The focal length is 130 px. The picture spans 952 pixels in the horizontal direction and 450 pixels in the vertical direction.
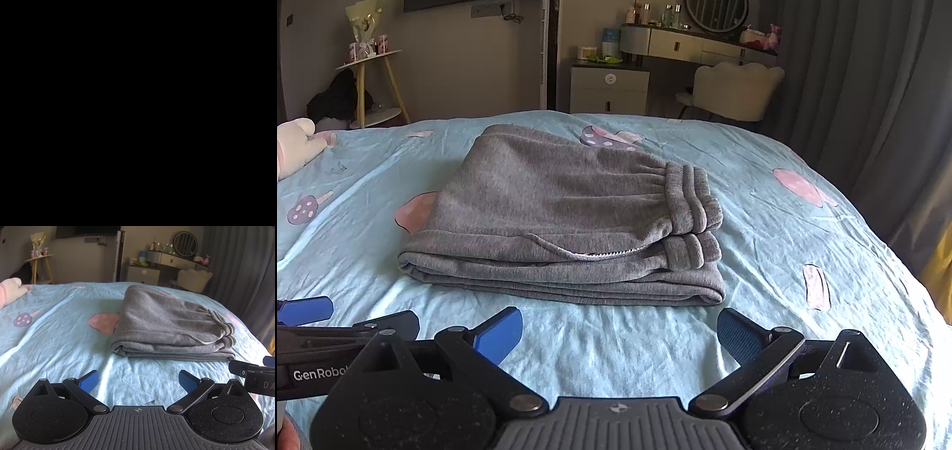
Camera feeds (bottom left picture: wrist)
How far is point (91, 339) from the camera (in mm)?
283

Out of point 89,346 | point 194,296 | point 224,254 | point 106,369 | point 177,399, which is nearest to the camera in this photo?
point 177,399

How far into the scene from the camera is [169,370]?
0.248m

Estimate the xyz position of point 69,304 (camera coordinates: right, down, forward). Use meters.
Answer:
(-0.247, -0.126, 0.402)

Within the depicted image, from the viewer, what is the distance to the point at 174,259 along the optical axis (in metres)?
1.358

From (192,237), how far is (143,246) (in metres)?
0.837

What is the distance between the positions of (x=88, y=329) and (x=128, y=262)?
1646mm

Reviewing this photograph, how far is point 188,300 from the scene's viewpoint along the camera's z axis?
0.608 meters

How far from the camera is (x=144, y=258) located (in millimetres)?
1564

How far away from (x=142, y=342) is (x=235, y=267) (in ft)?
5.386

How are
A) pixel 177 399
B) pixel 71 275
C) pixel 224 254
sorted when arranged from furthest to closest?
pixel 71 275 → pixel 224 254 → pixel 177 399

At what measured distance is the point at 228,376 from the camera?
247 mm

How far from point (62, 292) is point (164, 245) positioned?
67.78 inches

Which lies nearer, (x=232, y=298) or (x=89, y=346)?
(x=89, y=346)

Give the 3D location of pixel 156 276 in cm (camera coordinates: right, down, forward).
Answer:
(22.8, -79.3, 146.2)

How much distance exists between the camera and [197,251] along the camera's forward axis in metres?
1.575

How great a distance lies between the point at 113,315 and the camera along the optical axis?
37.4 cm

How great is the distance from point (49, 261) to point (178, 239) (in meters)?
2.006

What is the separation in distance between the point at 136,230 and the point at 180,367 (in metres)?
1.917

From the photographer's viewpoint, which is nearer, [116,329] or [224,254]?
[116,329]

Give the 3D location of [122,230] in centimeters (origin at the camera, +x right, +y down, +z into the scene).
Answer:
(-20.1, -138.5, 119.9)

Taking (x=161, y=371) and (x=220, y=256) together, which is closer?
(x=161, y=371)

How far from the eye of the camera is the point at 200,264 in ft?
4.726
